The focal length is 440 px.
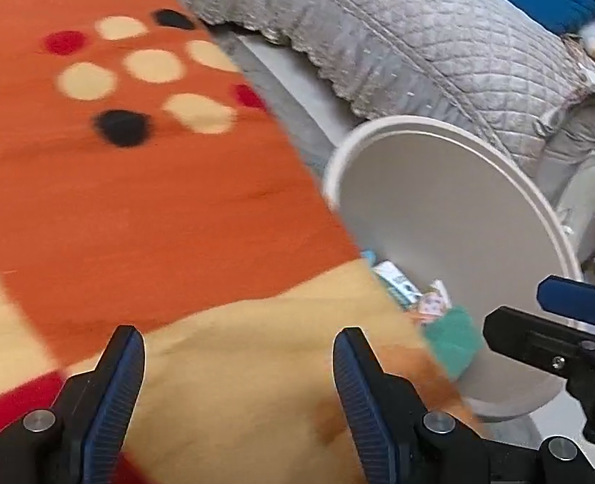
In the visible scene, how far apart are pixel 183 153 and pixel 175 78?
0.196 feet

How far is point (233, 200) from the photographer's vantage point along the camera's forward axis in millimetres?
191

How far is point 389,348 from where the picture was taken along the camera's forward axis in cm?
17.2

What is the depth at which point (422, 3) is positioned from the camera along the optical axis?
714mm

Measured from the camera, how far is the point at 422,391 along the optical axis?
0.16 m

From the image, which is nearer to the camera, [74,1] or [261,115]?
[261,115]

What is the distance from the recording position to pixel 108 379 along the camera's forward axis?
0.09 metres

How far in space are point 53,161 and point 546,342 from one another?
22.4 cm

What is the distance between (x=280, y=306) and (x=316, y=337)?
18 mm

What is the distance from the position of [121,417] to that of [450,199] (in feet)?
1.35

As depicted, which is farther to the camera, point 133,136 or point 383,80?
point 383,80

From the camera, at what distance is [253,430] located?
0.14 metres

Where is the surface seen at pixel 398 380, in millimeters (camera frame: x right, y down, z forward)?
(24, 32, 97)

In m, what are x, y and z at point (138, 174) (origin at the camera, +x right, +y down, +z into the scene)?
(-0.071, -0.030, 0.186)

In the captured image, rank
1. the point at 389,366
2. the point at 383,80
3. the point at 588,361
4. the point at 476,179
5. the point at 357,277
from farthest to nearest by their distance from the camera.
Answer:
the point at 383,80
the point at 476,179
the point at 357,277
the point at 389,366
the point at 588,361

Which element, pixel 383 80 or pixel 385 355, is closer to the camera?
pixel 385 355

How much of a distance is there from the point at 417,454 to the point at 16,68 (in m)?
0.27

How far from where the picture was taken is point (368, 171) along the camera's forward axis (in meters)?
0.39

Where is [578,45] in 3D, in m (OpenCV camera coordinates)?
(0.651, -0.427, 0.771)

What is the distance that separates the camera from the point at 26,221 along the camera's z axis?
159 millimetres

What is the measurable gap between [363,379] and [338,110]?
97.6 cm

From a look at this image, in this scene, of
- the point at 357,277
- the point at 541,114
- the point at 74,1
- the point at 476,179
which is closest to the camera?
the point at 357,277

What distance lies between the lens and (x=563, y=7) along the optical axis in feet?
2.49
